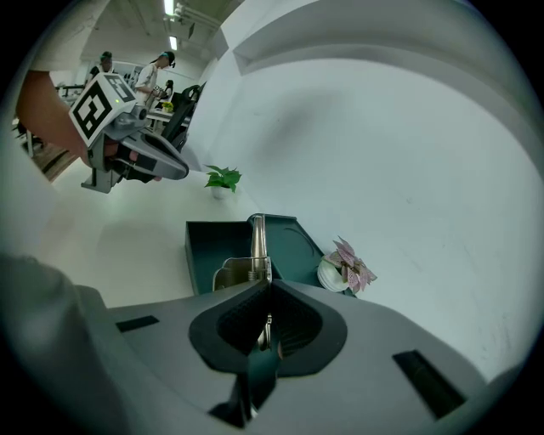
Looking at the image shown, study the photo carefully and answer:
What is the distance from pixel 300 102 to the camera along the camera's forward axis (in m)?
0.321

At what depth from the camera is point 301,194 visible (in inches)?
12.84

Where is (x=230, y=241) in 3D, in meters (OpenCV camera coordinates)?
(-0.081, 0.051, 0.249)

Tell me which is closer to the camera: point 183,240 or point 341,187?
point 183,240

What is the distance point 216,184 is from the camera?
0.996ft

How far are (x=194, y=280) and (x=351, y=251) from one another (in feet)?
0.752

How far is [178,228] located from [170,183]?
175 mm

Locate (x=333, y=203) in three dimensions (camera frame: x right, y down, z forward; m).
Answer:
(0.138, -0.029, 0.265)

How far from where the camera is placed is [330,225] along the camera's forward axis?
27.0cm

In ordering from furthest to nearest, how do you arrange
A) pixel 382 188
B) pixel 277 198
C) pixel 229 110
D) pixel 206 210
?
pixel 229 110 → pixel 277 198 → pixel 206 210 → pixel 382 188

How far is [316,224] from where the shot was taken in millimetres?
294

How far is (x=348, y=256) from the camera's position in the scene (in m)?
0.175

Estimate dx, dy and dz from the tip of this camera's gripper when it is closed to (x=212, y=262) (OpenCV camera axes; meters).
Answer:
(-0.092, 0.024, 0.093)

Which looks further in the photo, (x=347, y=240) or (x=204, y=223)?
(x=347, y=240)

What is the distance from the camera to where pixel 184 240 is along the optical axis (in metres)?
0.212

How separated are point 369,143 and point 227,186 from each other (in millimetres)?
356

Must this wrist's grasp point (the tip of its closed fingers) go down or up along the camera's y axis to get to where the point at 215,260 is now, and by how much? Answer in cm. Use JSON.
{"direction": "down", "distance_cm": 2.3}

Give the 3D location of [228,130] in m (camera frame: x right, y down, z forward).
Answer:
(-0.266, -0.536, 0.684)

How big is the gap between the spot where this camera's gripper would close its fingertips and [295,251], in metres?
0.144

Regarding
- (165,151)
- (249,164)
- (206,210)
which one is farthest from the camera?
(249,164)

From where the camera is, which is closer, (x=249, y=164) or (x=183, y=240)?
(x=183, y=240)

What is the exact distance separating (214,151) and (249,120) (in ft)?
1.384

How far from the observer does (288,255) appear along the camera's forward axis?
0.729 ft

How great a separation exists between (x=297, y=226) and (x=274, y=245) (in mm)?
109

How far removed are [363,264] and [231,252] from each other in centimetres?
23.2

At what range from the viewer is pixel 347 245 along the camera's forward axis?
7.34 inches

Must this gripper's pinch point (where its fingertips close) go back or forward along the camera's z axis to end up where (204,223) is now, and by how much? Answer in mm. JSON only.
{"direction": "forward", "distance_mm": 85}
